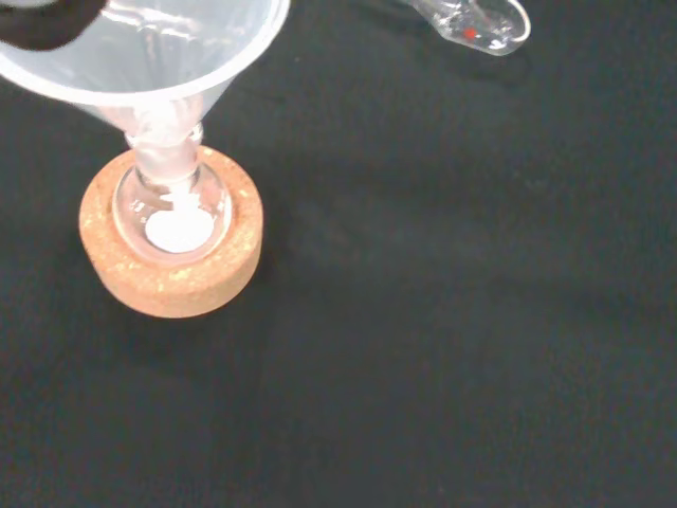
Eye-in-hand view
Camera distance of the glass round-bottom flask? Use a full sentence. The camera sees the glass round-bottom flask at a depth of 27.4 centimetres.
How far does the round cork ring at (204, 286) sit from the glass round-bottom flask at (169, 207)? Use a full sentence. Measured in 3D, the distance from the glass round-bottom flask at (169, 207) to the round cork ring at (204, 286) is 3.8 centimetres.
